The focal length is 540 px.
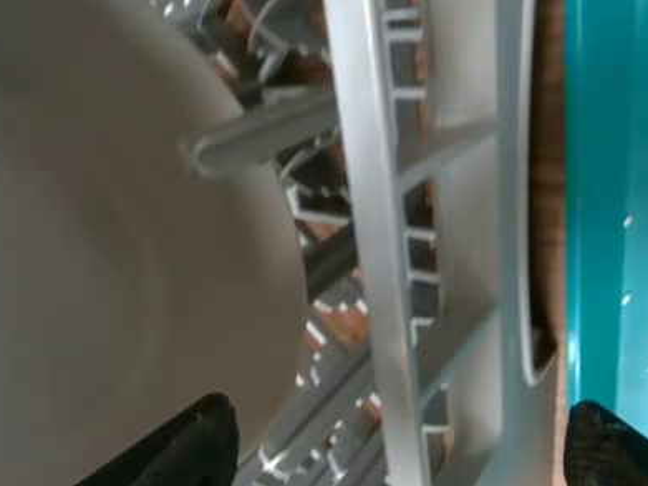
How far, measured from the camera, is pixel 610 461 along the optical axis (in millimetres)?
72

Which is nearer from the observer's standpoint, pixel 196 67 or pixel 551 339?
pixel 196 67

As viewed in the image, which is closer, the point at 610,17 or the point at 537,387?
the point at 610,17

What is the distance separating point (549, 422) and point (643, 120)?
4.89 inches

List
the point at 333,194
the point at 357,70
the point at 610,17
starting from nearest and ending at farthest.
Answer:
the point at 357,70
the point at 610,17
the point at 333,194

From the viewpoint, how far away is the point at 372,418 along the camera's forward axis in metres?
0.26

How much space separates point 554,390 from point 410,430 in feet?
0.36

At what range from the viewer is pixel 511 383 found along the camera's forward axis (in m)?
0.17

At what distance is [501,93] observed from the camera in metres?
0.13

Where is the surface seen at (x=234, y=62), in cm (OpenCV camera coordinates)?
(-3.5, -7.2, 22.0)

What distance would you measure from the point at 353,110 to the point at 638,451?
0.219 feet

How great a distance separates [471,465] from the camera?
16.0 cm

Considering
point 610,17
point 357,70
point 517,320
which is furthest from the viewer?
point 517,320

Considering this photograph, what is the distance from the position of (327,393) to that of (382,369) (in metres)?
0.10

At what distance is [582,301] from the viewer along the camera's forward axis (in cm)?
17.2

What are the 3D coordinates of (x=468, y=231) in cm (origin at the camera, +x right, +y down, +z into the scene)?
(3.7, -0.3, 13.4)

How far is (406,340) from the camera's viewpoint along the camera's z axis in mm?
109

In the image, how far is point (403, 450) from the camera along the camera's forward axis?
0.12 meters

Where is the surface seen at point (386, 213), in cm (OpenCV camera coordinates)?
(1.2, -0.5, 9.7)

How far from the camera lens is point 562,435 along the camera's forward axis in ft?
0.70

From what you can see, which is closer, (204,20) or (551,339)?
(551,339)

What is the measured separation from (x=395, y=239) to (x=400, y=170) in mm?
13
